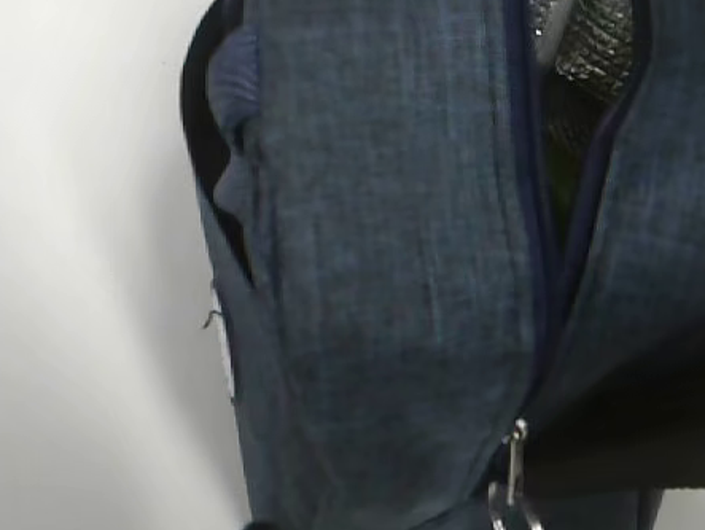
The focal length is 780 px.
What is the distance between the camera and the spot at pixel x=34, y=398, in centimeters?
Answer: 29.8
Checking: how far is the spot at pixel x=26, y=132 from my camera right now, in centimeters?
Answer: 35.2
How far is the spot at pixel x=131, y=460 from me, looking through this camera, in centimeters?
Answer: 28.9
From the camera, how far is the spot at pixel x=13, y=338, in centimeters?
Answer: 30.8
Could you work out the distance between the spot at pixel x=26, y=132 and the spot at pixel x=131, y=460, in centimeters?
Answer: 15.5
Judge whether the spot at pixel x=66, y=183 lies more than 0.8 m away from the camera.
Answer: no
